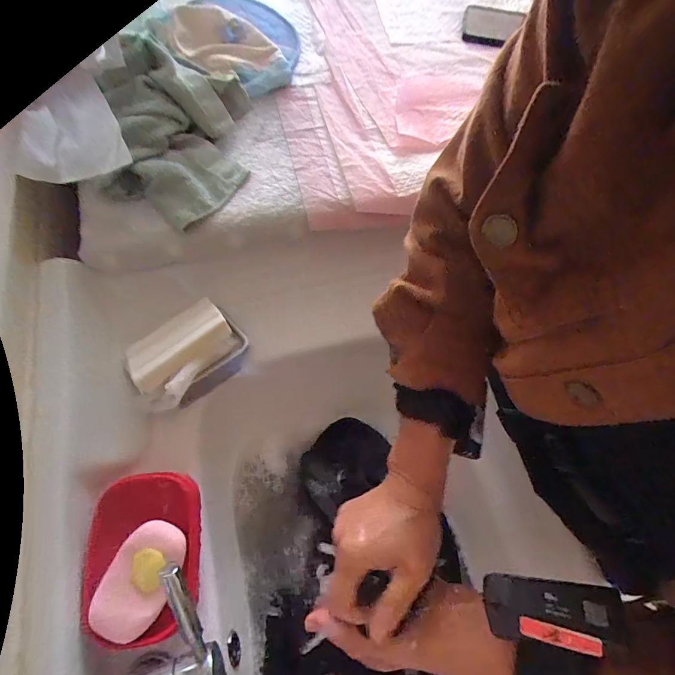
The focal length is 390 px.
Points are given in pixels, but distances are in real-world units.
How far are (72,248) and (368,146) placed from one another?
356 millimetres

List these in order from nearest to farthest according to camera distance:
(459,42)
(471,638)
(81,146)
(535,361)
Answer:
(535,361)
(471,638)
(81,146)
(459,42)

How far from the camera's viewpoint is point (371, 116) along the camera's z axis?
0.500 meters

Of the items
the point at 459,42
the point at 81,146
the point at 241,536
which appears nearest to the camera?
the point at 81,146

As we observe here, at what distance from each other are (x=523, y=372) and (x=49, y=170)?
37.7 centimetres

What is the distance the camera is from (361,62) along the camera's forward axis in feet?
1.797

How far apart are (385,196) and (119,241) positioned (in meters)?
0.298

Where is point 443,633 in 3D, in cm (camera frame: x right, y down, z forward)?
(7.0, 19.6, 25.9)

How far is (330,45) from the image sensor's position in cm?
55.4

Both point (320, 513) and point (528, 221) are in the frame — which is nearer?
point (528, 221)

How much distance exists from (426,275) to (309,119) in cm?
34.0

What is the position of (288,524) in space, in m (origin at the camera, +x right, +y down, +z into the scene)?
(-0.058, 0.220, 0.460)

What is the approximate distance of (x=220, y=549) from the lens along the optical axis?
0.430 meters

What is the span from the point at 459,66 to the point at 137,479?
2.073 feet

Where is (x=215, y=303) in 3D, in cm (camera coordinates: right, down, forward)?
(-14.2, -4.0, 45.4)

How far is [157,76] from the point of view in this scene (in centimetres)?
42.2

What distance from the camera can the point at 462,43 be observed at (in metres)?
0.552

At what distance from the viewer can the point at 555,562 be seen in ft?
1.588

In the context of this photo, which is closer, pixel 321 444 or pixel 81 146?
pixel 81 146

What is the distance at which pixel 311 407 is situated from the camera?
1.569 ft

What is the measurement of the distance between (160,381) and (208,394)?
2.43 inches

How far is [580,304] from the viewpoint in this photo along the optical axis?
0.168m
